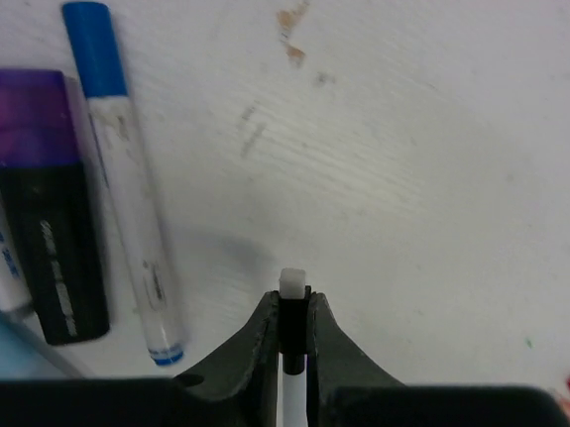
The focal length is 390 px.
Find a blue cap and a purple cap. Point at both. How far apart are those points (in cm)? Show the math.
Blue cap: at (86, 19), depth ≈ 12.9 cm
Purple cap: at (36, 122), depth ≈ 13.1 cm
Difference in the image plane ≈ 3.9 cm
Depth difference = 13.1 - 12.9 = 0.2 cm
Total distance = sqrt(difference in the image plane^2 + depth difference^2) = sqrt(3.9^2 + 0.2^2) = 3.9 cm
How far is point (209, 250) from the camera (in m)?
0.174
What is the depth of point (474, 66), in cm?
19.0
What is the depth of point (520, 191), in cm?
21.8
